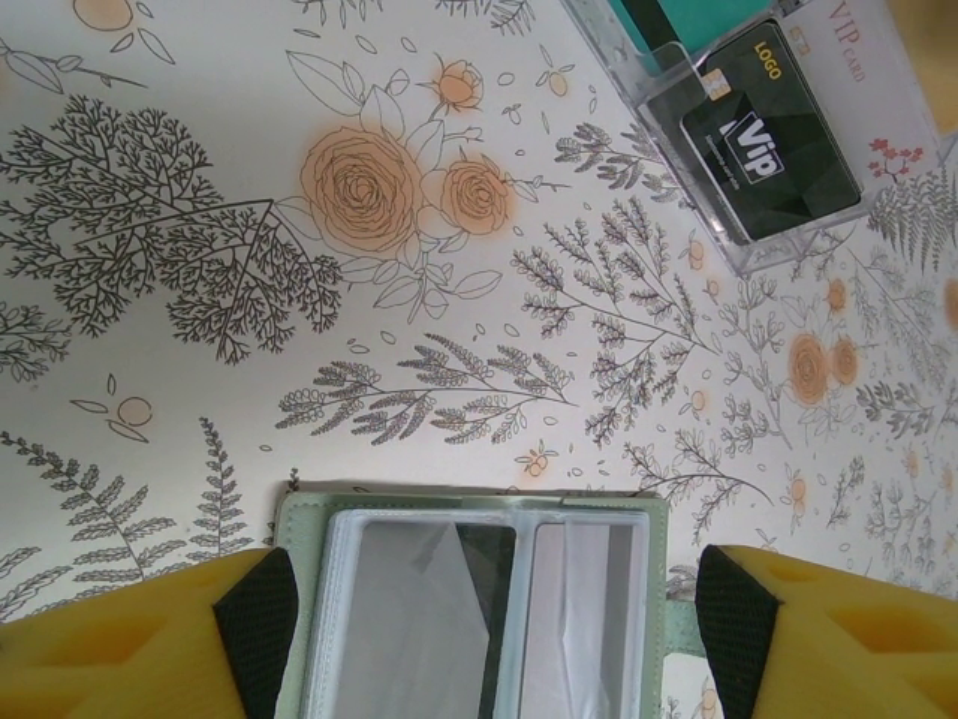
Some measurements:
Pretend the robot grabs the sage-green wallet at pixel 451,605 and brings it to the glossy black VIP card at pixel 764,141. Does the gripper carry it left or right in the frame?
right
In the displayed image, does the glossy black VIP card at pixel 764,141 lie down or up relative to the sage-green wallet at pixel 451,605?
up
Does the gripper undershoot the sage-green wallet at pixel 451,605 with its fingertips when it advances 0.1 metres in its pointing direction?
No.
